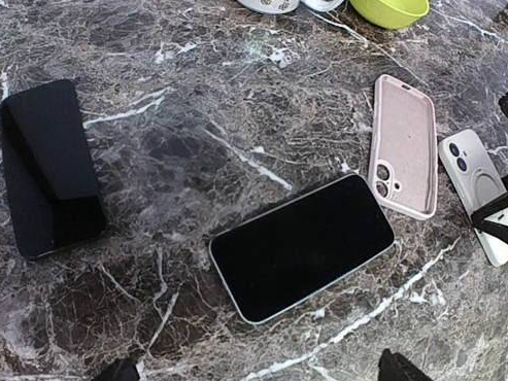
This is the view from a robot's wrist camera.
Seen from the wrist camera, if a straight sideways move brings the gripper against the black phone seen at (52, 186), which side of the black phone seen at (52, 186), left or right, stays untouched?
Left

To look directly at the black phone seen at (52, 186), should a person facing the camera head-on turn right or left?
Right

